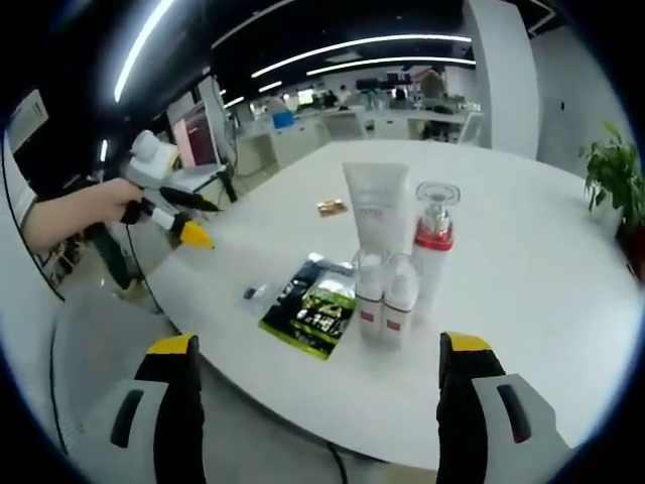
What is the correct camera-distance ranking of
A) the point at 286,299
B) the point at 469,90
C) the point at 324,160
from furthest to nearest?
the point at 469,90, the point at 324,160, the point at 286,299

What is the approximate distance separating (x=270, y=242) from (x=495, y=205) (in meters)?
0.549

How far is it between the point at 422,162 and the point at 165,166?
0.755m

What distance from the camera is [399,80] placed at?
11.274ft

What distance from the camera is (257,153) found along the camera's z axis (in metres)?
3.330

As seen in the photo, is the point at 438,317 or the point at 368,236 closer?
the point at 368,236

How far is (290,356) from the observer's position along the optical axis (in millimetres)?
240

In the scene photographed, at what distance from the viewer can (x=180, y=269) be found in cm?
44.9

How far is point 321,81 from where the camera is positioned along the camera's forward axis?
4.056 metres

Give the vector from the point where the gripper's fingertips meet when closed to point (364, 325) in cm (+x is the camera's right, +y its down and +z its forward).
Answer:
(3.9, 3.6, 9.7)

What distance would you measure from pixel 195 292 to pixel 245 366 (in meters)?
0.213

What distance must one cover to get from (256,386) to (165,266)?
45.0 cm

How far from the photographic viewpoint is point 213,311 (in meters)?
0.324

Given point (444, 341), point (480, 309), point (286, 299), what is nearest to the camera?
point (444, 341)

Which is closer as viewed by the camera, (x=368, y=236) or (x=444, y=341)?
(x=444, y=341)

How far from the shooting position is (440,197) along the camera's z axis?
0.154 meters

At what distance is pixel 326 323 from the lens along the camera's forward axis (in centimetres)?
26.7

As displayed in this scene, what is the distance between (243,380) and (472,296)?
1.072 feet

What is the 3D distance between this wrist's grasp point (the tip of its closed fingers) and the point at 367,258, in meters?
0.073

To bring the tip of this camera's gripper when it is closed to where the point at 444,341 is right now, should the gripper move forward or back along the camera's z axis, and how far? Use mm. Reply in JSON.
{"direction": "back", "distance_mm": 42}

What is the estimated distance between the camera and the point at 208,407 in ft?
0.616

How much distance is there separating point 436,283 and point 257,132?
3434mm

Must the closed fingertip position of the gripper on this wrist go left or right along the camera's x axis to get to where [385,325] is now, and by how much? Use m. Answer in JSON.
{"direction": "right", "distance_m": 0.056}

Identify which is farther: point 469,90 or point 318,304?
point 469,90

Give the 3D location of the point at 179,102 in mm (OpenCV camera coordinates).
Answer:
(-2387, -2426, 2485)

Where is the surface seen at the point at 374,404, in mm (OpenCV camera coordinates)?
(58, 168, 171)

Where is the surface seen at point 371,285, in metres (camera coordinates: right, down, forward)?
(0.046, 0.037, 0.181)
